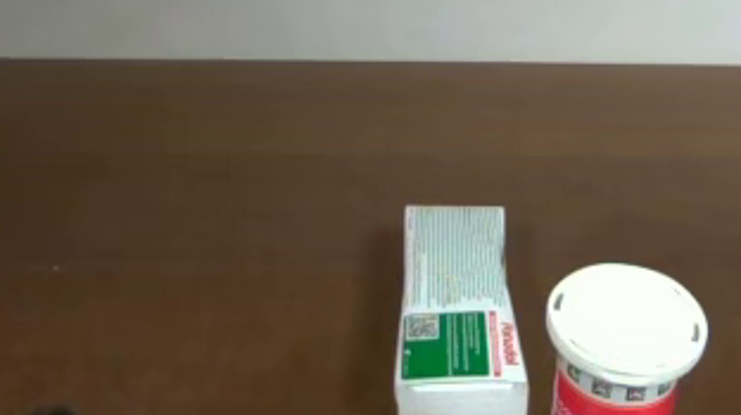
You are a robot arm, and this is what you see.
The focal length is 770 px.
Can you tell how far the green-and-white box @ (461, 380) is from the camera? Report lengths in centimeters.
29.4 cm
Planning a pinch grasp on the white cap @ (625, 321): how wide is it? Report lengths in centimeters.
3.4 cm
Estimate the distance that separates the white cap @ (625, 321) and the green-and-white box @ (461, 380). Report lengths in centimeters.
14.5 cm
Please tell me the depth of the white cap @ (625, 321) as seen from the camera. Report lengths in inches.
6.4 in
